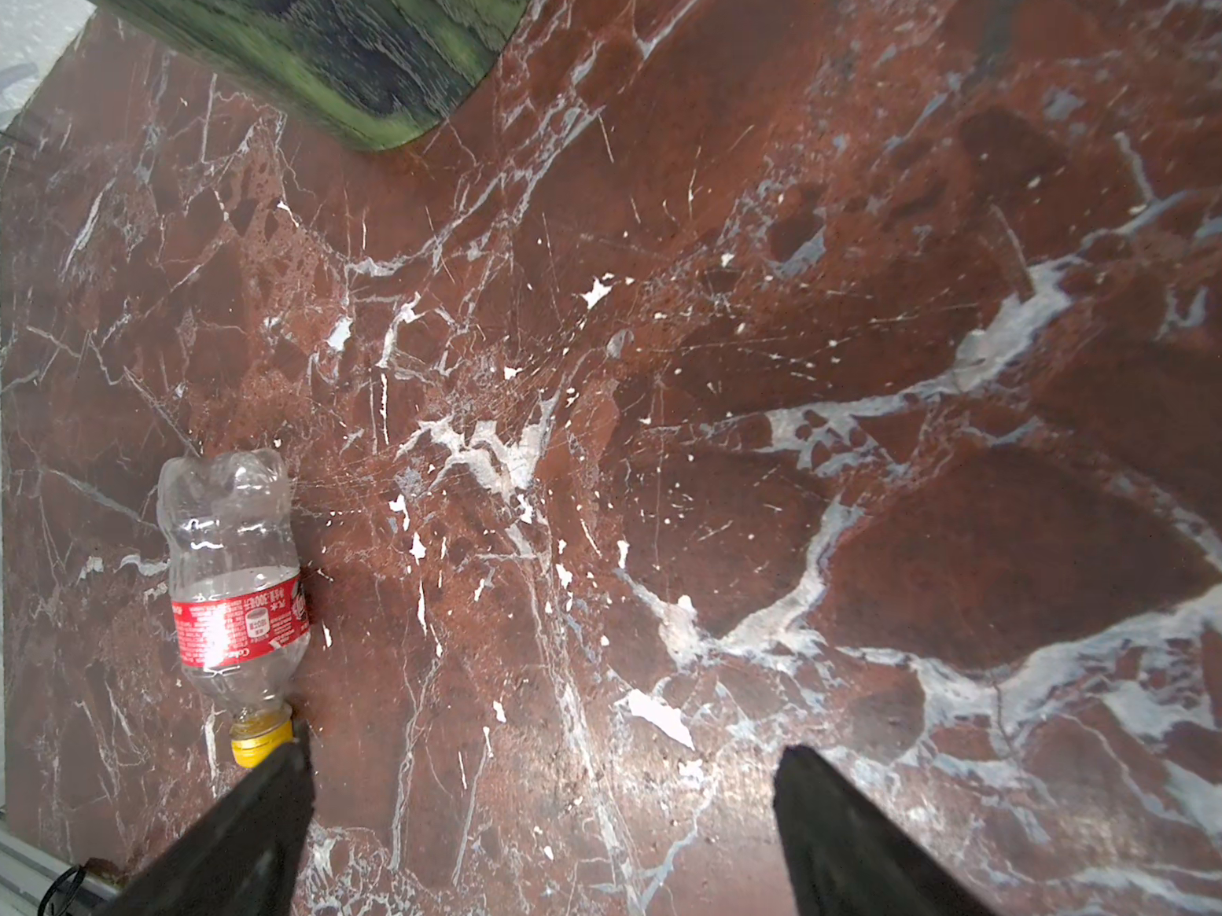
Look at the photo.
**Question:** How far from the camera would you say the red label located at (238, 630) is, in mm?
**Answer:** 263 millimetres

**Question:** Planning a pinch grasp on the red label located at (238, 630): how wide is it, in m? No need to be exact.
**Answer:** 0.03 metres

